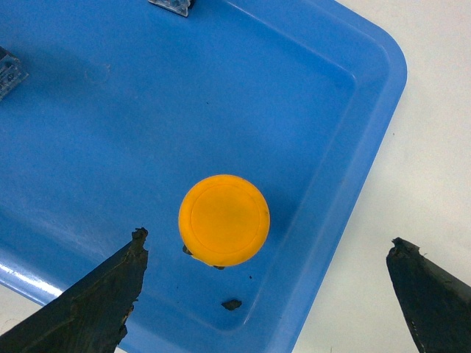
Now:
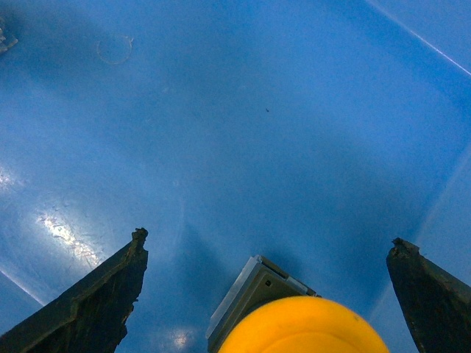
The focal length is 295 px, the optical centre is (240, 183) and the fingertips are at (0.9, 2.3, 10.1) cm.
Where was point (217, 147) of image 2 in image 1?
[176, 130]
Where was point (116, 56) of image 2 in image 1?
[99, 78]
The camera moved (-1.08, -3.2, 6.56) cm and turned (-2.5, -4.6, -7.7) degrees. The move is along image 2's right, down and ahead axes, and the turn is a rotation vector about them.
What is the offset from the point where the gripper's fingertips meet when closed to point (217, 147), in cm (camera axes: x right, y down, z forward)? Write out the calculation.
Same point in image 1: (176, 130)
Lens distortion: small
Corrected for the turn = (176, 130) rotated by (2.5, 4.6, 7.7) degrees = (208, 111)
Parallax in y = 111 − 147 = -36 px
Pixels from centre = 111 − 183 = -72 px
Depth = (focal length × move down − pixels from centre × move ahead) / parallax = (295 × (-3.2) − (-72) × 6.56) / (-36) = (-944 − (-472.32)) / (-36) = -471.68 / (-36) = 13.1 cm
Right of the camera = (x − centre x) × depth / focal length = (217 − 240) × 13.1 / 295 = -1.0 cm
Down from the camera = (y − centre y) × depth / focal length = (147 − 183) × 13.1 / 295 = -1.6 cm
From the fingertips = (right, down, depth) − fingertips = (-1.0, -1.6, 13.1) − (0.9, 2.3, 10.1) = (-1.9, -3.9, 3.0) cm
If I closed now, would that point be between the fingertips? no
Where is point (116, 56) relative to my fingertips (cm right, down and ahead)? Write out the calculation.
Same point in image 1: (99, 78)
Lens distortion: small
Corrected for the turn = (99, 78) rotated by (2.5, 4.6, 7.7) degrees = (141, 51)
Parallax in x = 141 − 116 = 25 px
Pixels from centre = 141 − 240 = -99 px
Depth = (focal length × move right − pixels from centre × move ahead) / parallax = (295 × (-1.08) − (-99) × 6.56) / 25 = (-318.6 − (-649.44)) / 25 = 330.84 / 25 = 13.2 cm
Right of the camera = (x − centre x) × depth / focal length = (116 − 240) × 13.2 / 295 = -5.5 cm
Down from the camera = (y − centre y) × depth / focal length = (56 − 183) × 13.2 / 295 = -5.7 cm
From the fingertips = (right, down, depth) − fingertips = (-5.5, -5.7, 13.2) − (0.9, 2.3, 10.1) = (-6.4, -8.0, 3.1) cm
If I closed now, would that point be between the fingertips? no
